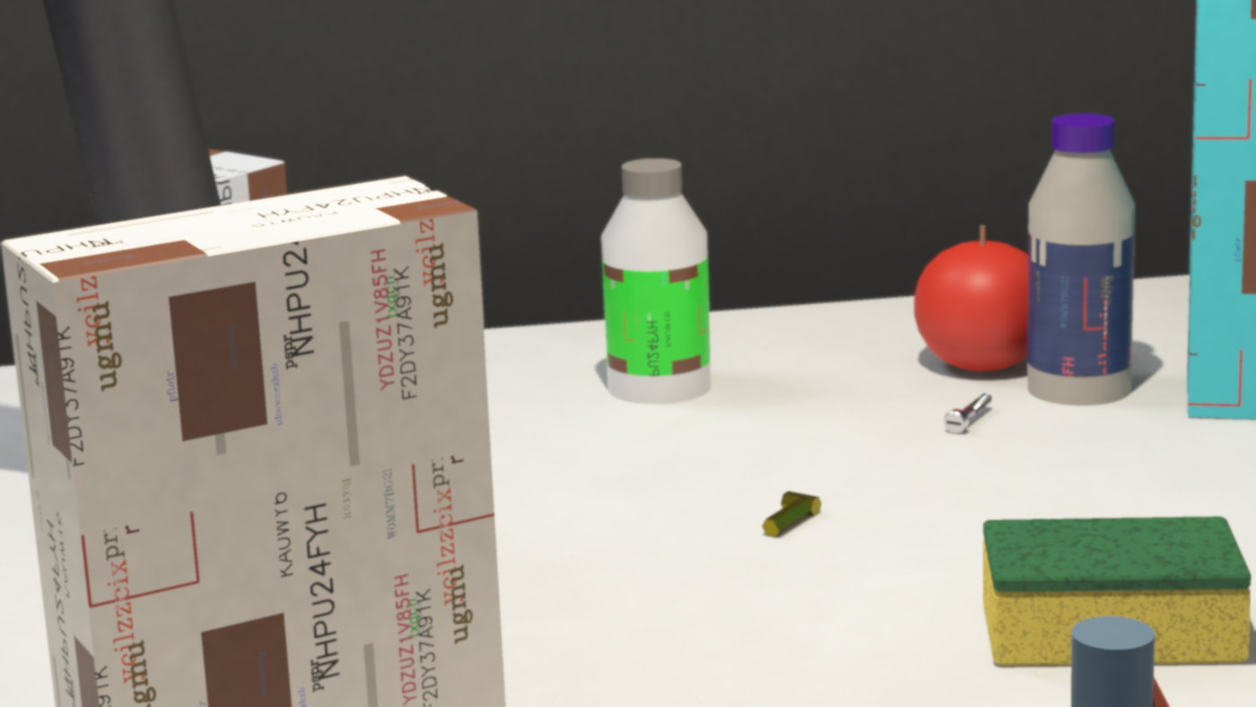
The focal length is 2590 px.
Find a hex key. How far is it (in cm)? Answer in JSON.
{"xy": [791, 512], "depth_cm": 114.2}
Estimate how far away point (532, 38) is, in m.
1.520
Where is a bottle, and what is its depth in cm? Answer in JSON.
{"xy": [1081, 269], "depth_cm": 126.5}
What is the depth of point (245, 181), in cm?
130.1
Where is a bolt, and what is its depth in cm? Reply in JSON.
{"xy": [962, 416], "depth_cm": 124.9}
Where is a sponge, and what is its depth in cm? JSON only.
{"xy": [1115, 578], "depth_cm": 98.3}
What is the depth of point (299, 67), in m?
1.506
